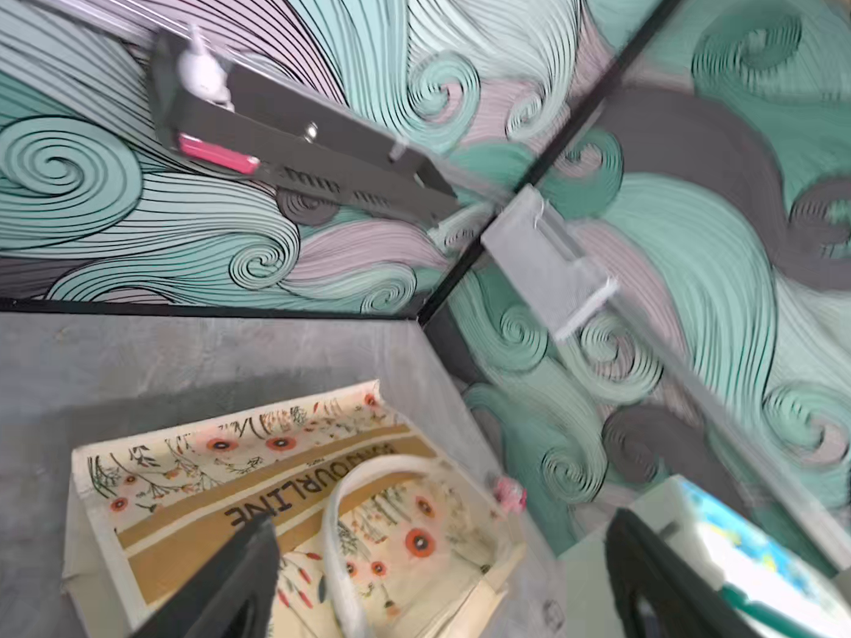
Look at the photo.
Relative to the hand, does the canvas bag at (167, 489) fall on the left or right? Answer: Left
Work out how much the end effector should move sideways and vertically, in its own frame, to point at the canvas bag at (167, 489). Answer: Left: 246 mm / down: 226 mm
